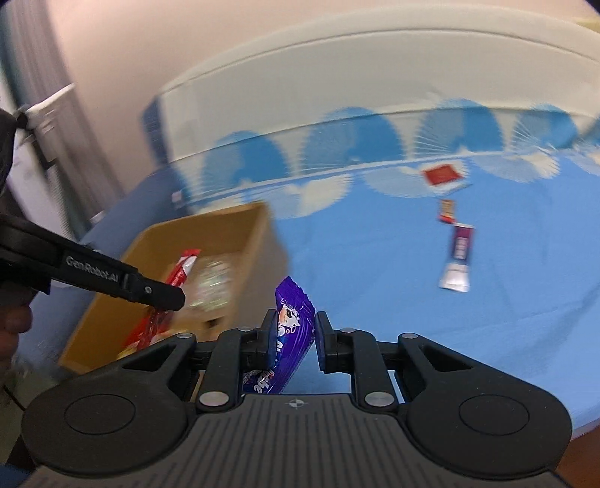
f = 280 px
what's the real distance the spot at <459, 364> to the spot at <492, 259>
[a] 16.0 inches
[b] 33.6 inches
[a] 16.0 inches
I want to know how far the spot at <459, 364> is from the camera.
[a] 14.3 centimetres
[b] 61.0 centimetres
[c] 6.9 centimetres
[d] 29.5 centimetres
[c] 6.9 centimetres
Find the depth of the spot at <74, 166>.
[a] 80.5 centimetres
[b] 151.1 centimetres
[a] 80.5 centimetres
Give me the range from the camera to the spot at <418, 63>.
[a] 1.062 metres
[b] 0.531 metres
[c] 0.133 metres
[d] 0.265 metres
[b] 0.531 metres
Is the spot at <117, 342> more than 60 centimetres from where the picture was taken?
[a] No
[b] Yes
[a] No
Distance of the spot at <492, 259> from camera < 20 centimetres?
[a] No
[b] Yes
[a] No
